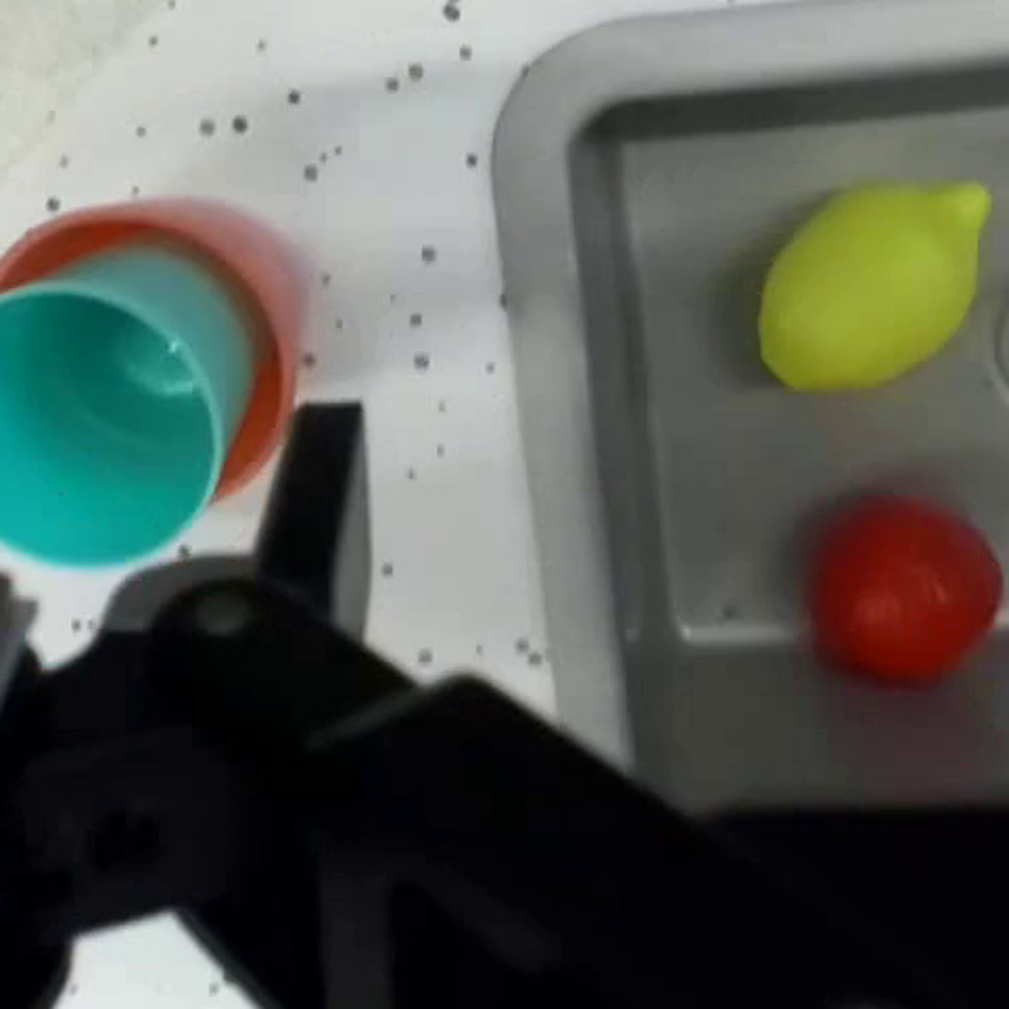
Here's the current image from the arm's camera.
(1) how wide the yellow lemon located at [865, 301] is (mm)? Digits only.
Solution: 45
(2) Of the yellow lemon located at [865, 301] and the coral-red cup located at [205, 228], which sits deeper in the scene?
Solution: yellow lemon
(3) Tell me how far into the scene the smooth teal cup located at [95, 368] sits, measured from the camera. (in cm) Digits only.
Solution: 29.4
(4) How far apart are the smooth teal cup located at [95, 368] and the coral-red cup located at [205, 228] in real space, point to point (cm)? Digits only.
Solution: 4.3
